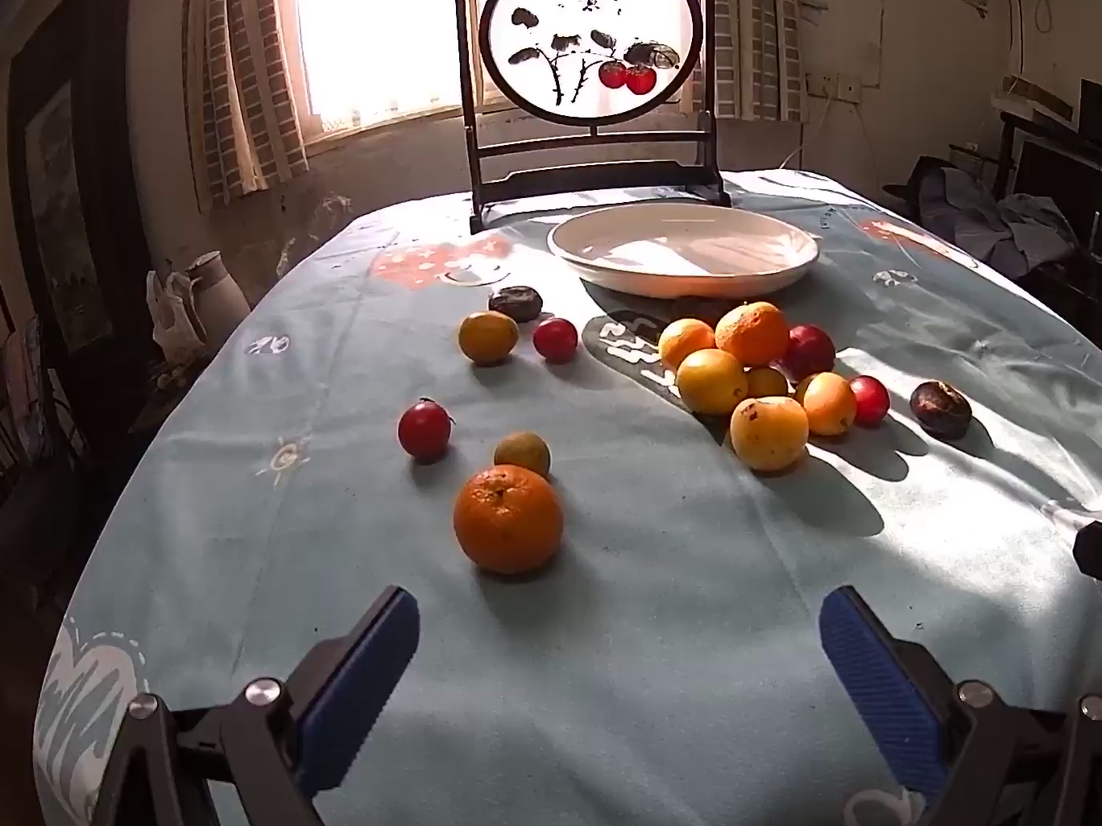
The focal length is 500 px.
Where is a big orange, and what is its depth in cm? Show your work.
Pixel: (507, 516)
Edge pixels: (453, 520), (562, 520)
Size in pixels = 562 − 453 = 109 px
True size ≈ 4.4 cm
Depth = focal length × true size ÷ size in pixels = 500 × 4.4 ÷ 109 = 20.2 cm
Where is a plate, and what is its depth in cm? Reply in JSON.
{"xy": [641, 247], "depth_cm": 48.7}
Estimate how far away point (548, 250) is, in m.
0.497
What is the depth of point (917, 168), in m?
1.075
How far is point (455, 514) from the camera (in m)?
0.191
